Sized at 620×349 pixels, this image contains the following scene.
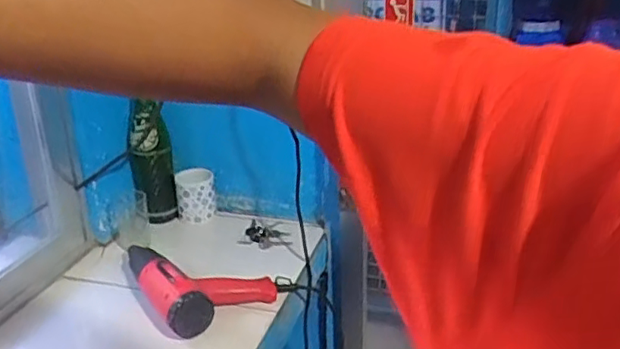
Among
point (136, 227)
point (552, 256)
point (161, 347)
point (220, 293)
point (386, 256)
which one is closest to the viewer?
point (552, 256)

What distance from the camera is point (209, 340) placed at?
3.105 feet

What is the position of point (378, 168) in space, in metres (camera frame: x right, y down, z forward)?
(0.030, -0.003, 0.268)

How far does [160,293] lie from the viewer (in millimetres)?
956

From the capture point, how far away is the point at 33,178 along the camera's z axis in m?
1.163

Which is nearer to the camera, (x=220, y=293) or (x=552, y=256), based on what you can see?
(x=552, y=256)

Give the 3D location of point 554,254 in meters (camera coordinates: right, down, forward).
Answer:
(0.097, 0.032, 0.243)

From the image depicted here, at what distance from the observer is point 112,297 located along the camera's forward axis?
105.7 centimetres

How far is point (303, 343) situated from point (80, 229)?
0.555m

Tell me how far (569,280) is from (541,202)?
0.032 meters

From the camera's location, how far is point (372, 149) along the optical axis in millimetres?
267

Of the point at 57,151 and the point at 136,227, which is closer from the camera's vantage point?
the point at 57,151

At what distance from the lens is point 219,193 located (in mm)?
1404

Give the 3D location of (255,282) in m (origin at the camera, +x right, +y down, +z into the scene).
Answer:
(-0.094, 0.186, 1.049)

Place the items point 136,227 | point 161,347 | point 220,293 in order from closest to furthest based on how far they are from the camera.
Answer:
point 161,347, point 220,293, point 136,227

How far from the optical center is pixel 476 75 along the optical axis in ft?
0.831

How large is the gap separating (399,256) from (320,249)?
991mm

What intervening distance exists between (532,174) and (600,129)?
0.099 ft

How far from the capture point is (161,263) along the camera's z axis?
103.3 cm

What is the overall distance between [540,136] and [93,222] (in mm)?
1124

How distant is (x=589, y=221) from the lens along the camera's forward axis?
0.230 m

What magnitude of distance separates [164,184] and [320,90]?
108.4cm

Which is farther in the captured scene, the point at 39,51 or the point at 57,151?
the point at 57,151
